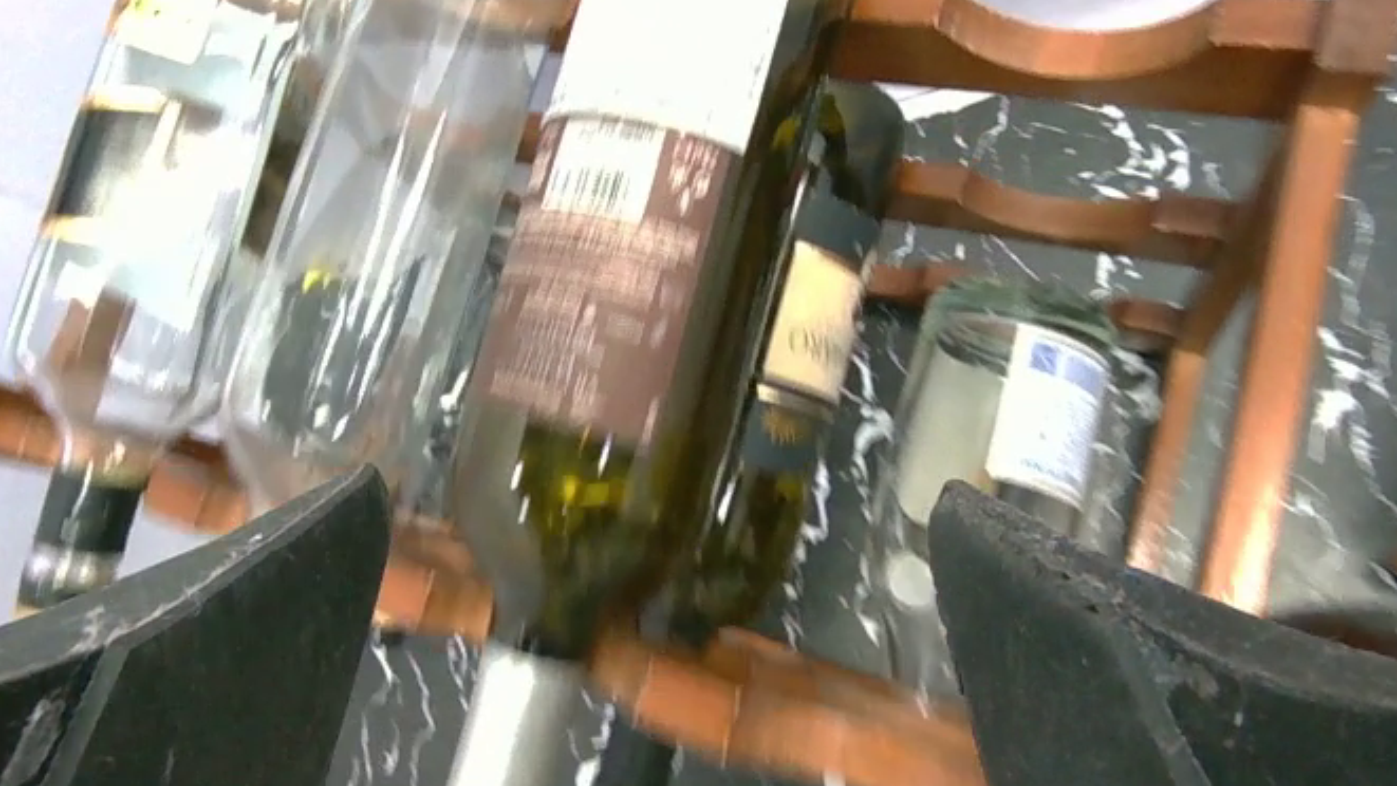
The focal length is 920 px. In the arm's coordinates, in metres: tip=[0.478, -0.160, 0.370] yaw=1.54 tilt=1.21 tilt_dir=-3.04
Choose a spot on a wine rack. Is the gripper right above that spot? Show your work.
Wine rack: at (1057, 49)
Going straight down, the gripper lands at: (882, 609)
Gap right in the picture ~ 0.085 m
Gap up in the picture ~ 0.142 m
Picture right, in the arm's axes = (cos(yaw), sin(yaw)) = (cos(1.54), sin(1.54)) = (0.031, 1.000)
Picture up, in the arm's axes = (-sin(yaw), cos(yaw)) = (-1.000, 0.031)
Move = gap right * picture right + gap up * picture up = 0.085 * (0.031, 1.000) + 0.142 * (-1.000, 0.031) = (-0.139, 0.089) m
Goal = tip + move = (0.478, -0.160) + (-0.139, 0.089) = (0.339, -0.071) m
Distance to move = sqrt((-0.139)**2 + 0.089**2) = 0.165 m
Lined up (within 0.02 m)? 0.165 >= 0.02, so no
